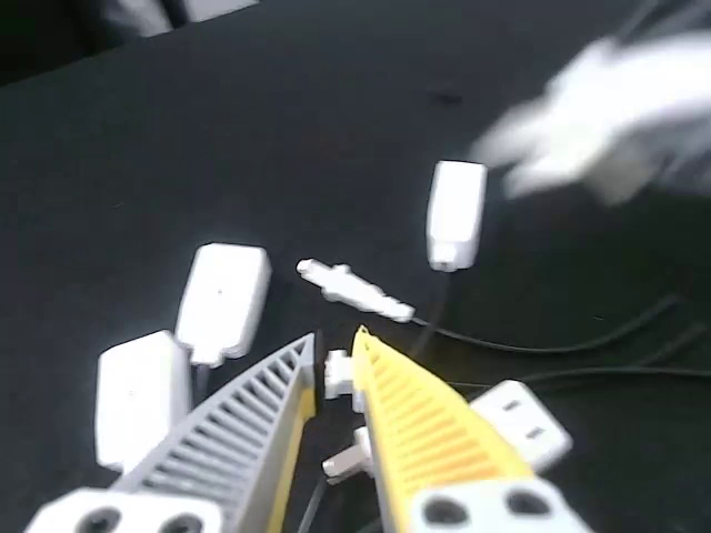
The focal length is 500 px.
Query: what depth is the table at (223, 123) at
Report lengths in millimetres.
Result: 341 mm
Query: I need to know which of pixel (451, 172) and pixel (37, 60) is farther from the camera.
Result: pixel (37, 60)
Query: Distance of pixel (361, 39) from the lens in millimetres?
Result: 398 mm
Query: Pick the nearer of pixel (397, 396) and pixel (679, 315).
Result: pixel (397, 396)
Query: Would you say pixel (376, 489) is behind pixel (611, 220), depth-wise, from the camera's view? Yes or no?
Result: no
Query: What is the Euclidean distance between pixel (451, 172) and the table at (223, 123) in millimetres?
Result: 165 mm
